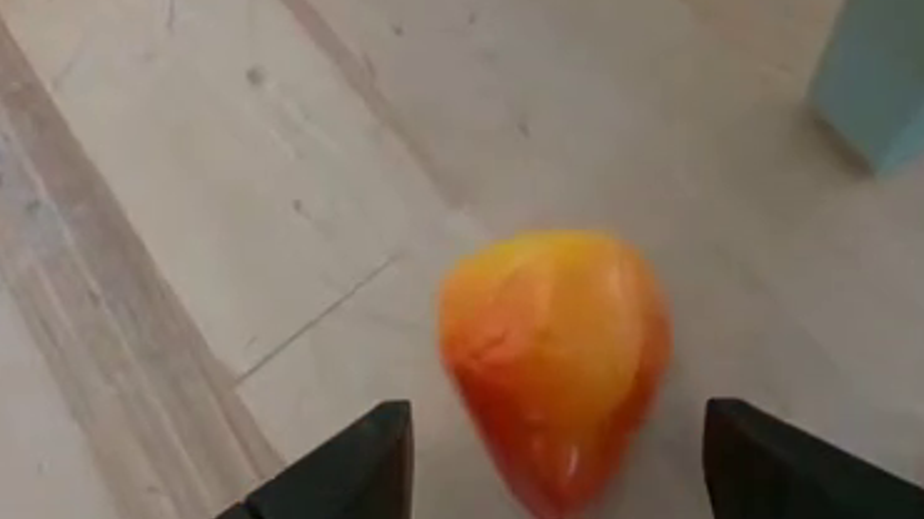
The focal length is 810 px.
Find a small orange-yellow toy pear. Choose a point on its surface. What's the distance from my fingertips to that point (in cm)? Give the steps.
Where the fingertips would meet: at (555, 432), depth ≈ 10.9 cm
Small orange-yellow toy pear: at (548, 363), depth ≈ 10.0 cm
Ahead = object depth − fingertip depth = 10.0 − 10.9 = -0.9 cm
Right of the fingertips ≈ -0.2 cm
Down from the fingertips ≈ -1.0 cm
Distance = √(ahead² + right² + down²) = √((-0.9)² + (-0.2)² + (-1.0)²) = 1.4 cm
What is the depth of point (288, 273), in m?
0.129
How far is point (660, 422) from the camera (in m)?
0.114
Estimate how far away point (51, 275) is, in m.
0.136
